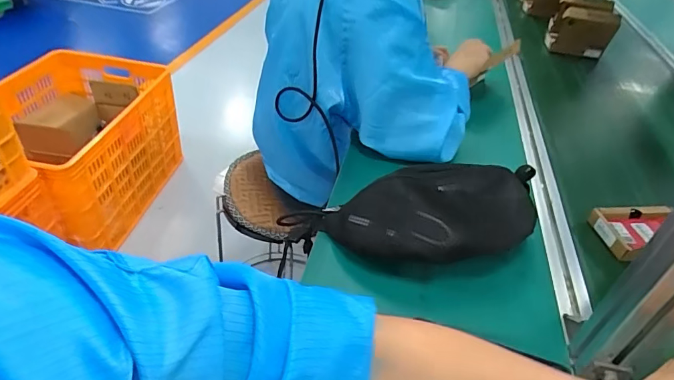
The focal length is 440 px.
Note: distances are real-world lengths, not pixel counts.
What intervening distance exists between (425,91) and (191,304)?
1.724 ft

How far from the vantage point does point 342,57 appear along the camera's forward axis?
2.127 ft

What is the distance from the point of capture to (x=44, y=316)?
0.18 metres

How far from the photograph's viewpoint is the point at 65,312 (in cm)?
18.9

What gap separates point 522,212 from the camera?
58.3 centimetres

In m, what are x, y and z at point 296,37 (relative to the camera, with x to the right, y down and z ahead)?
(-0.062, -0.234, 0.673)

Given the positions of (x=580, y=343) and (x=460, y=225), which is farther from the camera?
(x=460, y=225)

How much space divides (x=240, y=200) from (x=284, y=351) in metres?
0.73

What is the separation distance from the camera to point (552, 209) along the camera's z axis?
0.67 m

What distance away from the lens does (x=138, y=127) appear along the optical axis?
1.41 metres

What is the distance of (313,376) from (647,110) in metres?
1.77

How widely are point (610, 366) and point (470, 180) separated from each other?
25.8 cm

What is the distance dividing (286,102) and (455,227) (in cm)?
35.0

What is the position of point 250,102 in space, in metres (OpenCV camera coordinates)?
(-0.484, -0.487, 2.448)

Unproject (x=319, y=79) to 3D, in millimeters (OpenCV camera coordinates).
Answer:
(-26, -168, 671)

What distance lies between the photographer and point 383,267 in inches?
20.57

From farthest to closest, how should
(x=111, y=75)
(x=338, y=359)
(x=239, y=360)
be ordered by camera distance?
1. (x=111, y=75)
2. (x=338, y=359)
3. (x=239, y=360)

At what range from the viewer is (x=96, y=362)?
191mm

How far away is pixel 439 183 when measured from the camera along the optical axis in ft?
1.87

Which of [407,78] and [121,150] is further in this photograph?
[121,150]

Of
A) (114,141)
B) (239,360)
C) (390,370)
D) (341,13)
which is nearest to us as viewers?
(239,360)

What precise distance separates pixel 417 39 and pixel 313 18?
0.16m
